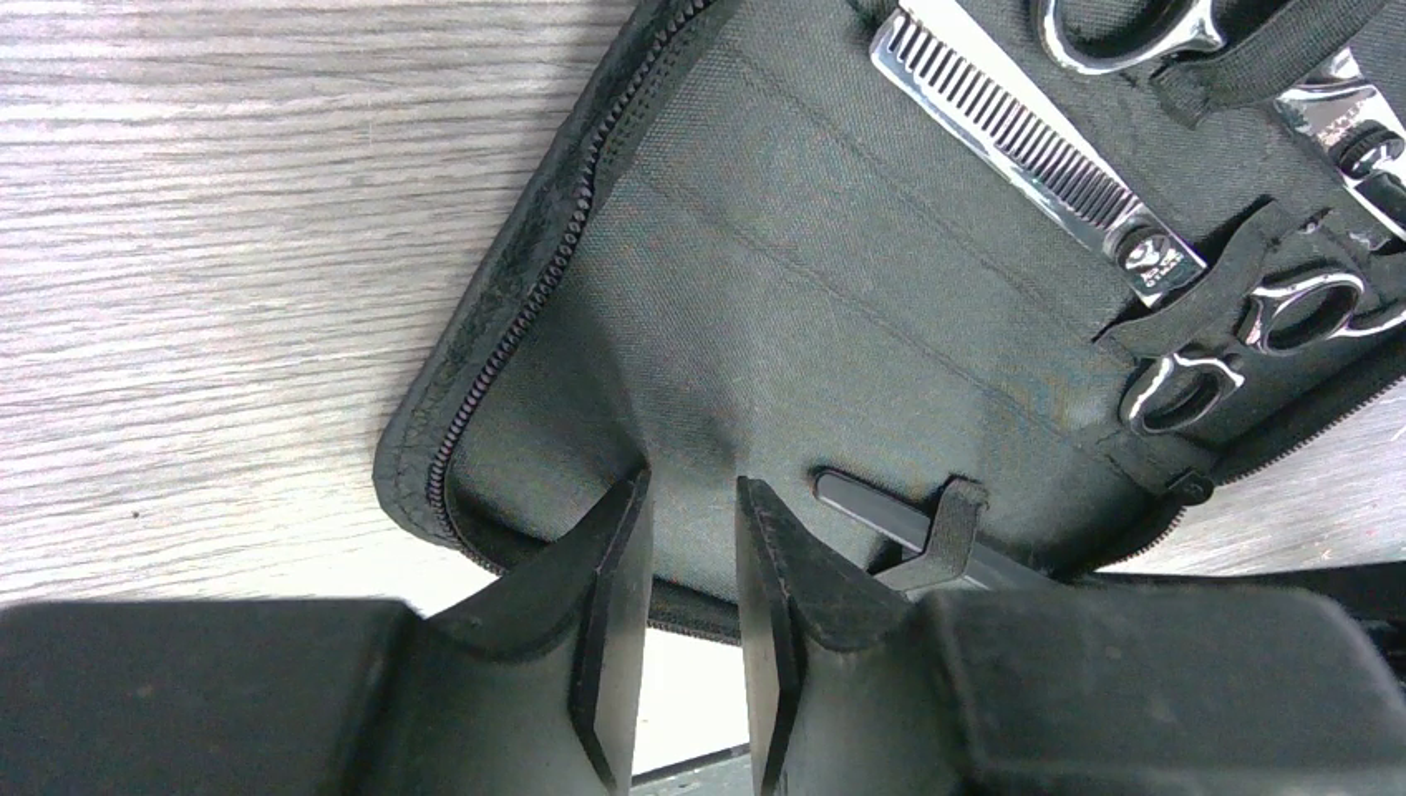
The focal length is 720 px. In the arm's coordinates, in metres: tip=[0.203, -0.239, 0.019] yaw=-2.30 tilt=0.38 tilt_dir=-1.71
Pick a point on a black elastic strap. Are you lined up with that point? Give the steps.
Black elastic strap: at (1237, 78)
Where the gripper would land: (681, 474)
Error right in the image ≈ 0.089 m
Error up in the image ≈ 0.078 m
Image right, in the arm's axes = (cos(yaw), sin(yaw)) = (cos(-2.30), sin(-2.30)) = (-0.666, -0.746)
Image up, in the arm's axes = (-sin(yaw), cos(yaw)) = (0.746, -0.666)
Move = error right · image right + error up · image up = 0.089 · (-0.666, -0.746) + 0.078 · (0.746, -0.666) = (-0.001, -0.118) m
Target = tip + move = (0.203, -0.239) + (-0.001, -0.118) = (0.202, -0.357) m
Length of the move = √((-0.001)² + (-0.118)²) = 0.118 m
Lined up (within 0.02 m)? 0.118 ≥ 0.02, so no
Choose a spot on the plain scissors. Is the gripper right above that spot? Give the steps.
Plain scissors: at (1335, 92)
Where the gripper would land: (681, 474)
Error right in the image ≈ 0.114 m
Error up in the image ≈ 0.074 m
Image right, in the arm's axes = (cos(yaw), sin(yaw)) = (cos(-2.30), sin(-2.30)) = (-0.666, -0.746)
Image up, in the arm's axes = (-sin(yaw), cos(yaw)) = (0.746, -0.666)
Move = error right · image right + error up · image up = 0.114 · (-0.666, -0.746) + 0.074 · (0.746, -0.666) = (-0.021, -0.134) m
Target = tip + move = (0.203, -0.239) + (-0.021, -0.134) = (0.182, -0.373) m
Length of the move = √((-0.021)² + (-0.134)²) = 0.136 m
Lined up (within 0.02 m)? 0.136 ≥ 0.02, so no
